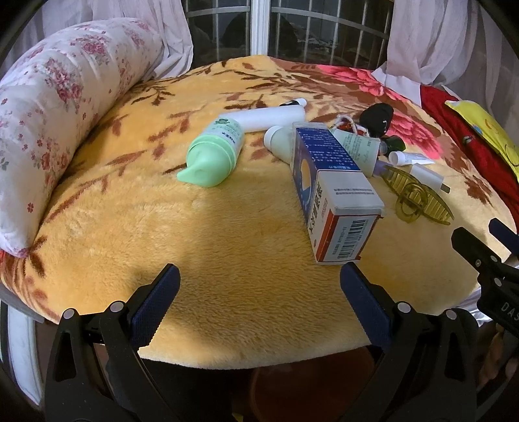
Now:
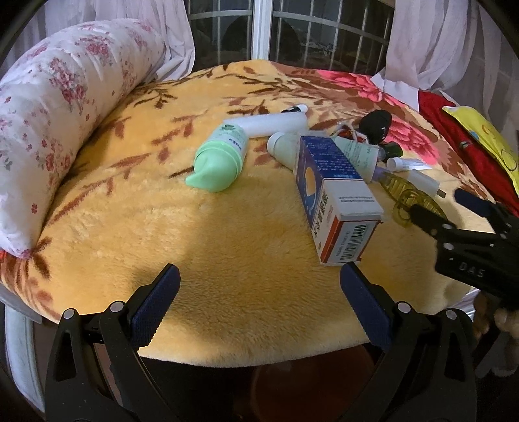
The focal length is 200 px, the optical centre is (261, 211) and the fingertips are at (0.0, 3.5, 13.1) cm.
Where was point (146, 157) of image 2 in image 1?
[142, 154]
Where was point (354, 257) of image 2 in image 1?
[353, 256]
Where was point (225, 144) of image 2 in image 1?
[219, 138]
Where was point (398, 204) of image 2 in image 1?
[400, 198]
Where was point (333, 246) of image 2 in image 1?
[329, 243]
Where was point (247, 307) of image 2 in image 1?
[237, 307]
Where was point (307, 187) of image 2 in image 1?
[303, 181]
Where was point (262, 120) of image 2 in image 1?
[259, 114]
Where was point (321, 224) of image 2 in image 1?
[316, 219]
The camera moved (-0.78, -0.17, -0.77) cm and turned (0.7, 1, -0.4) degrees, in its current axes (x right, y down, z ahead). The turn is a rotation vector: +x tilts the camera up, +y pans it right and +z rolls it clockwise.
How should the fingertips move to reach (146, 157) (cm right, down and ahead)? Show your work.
Same point in image 1: (142, 154)
Lens distortion: too large to triangulate
Depth ≈ 23.0 cm
Right of the camera ≈ -15.4 cm
Down from the camera ≈ -7.2 cm
Offset = (right, down, depth) - fingertips = (-15.4, -7.2, 23.0) - (0.0, 3.5, 13.1) = (-15.4, -10.7, 9.9) cm
Between the fingers? no
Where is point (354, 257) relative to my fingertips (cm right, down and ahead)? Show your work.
Same point in image 1: (353, 256)
Lens distortion: too large to triangulate
Depth ≈ 12.5 cm
Right of the camera ≈ 6.5 cm
Down from the camera ≈ 3.2 cm
Offset = (right, down, depth) - fingertips = (6.5, 3.2, 12.5) - (0.0, 3.5, 13.1) = (6.5, -0.3, -0.6) cm
Between the fingers? no
